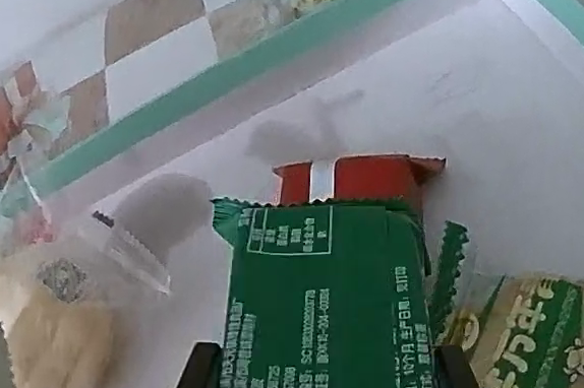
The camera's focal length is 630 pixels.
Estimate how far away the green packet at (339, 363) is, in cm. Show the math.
Real span ≈ 3.9 cm
Endpoints: (222, 363), (431, 363)
Apparent span = 431 - 222 = 209 px
Depth = focal length · real span / apparent span = 630 · 3.9 / 209 = 11.8 cm
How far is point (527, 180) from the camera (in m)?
0.20
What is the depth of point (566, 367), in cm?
14.2
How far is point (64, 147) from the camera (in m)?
0.29
